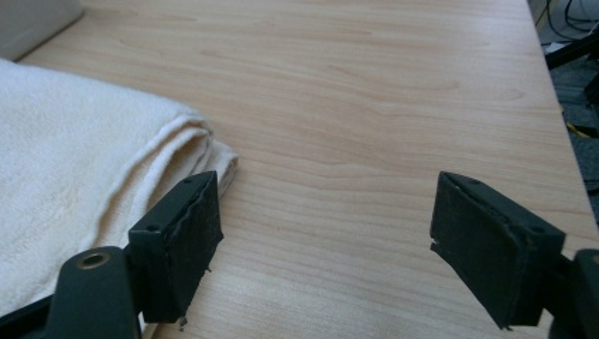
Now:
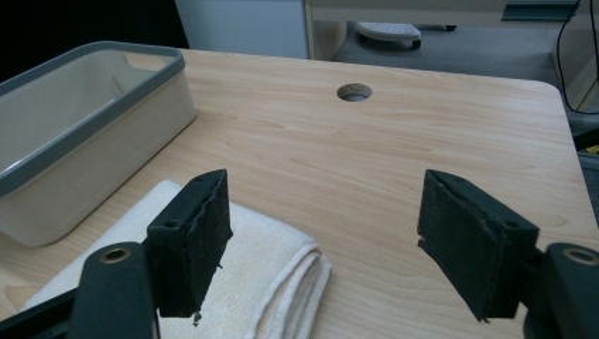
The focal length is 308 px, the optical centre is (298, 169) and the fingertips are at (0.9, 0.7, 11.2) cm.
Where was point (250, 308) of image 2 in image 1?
[94, 202]
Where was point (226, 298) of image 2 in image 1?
[64, 198]
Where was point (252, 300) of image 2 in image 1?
[96, 191]
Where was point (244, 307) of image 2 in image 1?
[87, 203]
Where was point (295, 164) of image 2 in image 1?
[206, 57]
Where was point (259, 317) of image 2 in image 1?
[103, 210]
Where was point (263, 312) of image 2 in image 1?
[109, 205]
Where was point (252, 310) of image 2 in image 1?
[95, 204]
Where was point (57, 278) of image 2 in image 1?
out of view
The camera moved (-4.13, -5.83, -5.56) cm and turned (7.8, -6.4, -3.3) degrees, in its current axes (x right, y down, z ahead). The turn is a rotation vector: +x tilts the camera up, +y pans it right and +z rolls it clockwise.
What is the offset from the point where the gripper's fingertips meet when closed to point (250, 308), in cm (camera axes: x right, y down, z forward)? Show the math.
Match in image 1: (94, 202)
Lens distortion: small
With the camera's turn undone = (94, 202) rotated by (-7.8, 6.4, 3.3) degrees = (134, 231)
Disparity in x = 134 − 250 = -116 px
Pixels from centre = 134 − 298 = -164 px
Depth = (focal length × move right − pixels from centre × move ahead) ÷ disparity = (308 × (-4.13) − (-164) × (-5.56)) ÷ (-116) = (-1272.04 − 911.84) ÷ (-116) = -2183.88 ÷ (-116) = 18.8 cm
Right of the camera = (x − centre x) × depth ÷ focal length = (250 − 298) × 18.8 ÷ 308 = -2.9 cm
Down from the camera = (y − centre y) × depth ÷ focal length = (308 − 169) × 18.8 ÷ 308 = 8.5 cm
Offset = (right, down, depth) − fingertips = (-2.9, 8.5, 18.8) − (0.9, 0.7, 11.2) = (-3.8, 7.8, 7.6) cm
Between the fingers? no
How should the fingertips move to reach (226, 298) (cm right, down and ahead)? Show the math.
Match in image 1: (64, 198)
Lens distortion: small
With the camera's turn undone = (64, 198) rotated by (-7.8, 6.4, 3.3) degrees = (108, 225)
Disparity in x = 108 − 226 = -118 px
Pixels from centre = 108 − 298 = -190 px
Depth = (focal length × move right − pixels from centre × move ahead) ÷ disparity = (308 × (-4.13) − (-190) × (-5.56)) ÷ (-118) = (-1272.04 − 1056.4) ÷ (-118) = -2328.44 ÷ (-118) = 19.7 cm
Right of the camera = (x − centre x) × depth ÷ focal length = (226 − 298) × 19.7 ÷ 308 = -4.6 cm
Down from the camera = (y − centre y) × depth ÷ focal length = (298 − 169) × 19.7 ÷ 308 = 8.3 cm
Offset = (right, down, depth) − fingertips = (-4.6, 8.3, 19.7) − (0.9, 0.7, 11.2) = (-5.5, 7.6, 8.5) cm
Between the fingers? no
